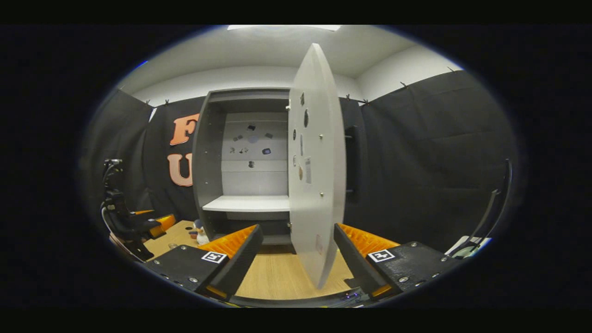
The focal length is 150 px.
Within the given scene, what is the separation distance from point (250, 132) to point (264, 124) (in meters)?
0.038

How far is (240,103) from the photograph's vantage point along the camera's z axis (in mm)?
236

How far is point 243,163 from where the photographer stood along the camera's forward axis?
31.9cm

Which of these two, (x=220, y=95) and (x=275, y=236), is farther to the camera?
(x=275, y=236)

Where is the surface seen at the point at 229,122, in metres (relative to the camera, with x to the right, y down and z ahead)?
(-0.142, -0.149, 0.300)

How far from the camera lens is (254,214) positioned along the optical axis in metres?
0.360

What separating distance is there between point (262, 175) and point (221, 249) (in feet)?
0.838

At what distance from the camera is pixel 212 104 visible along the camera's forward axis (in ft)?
0.690

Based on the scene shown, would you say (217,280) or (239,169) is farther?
(239,169)

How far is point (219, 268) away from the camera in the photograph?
5.6 centimetres

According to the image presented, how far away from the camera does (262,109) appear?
282mm

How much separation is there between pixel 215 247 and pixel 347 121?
531 mm

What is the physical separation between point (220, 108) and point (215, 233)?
0.288 metres

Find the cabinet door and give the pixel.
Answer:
[317,175]

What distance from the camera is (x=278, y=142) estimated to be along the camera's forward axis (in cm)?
32.5

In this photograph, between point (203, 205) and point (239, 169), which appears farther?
point (239, 169)

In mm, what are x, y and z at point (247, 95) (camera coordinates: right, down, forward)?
(-74, -162, 211)

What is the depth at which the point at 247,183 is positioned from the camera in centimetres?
32.6
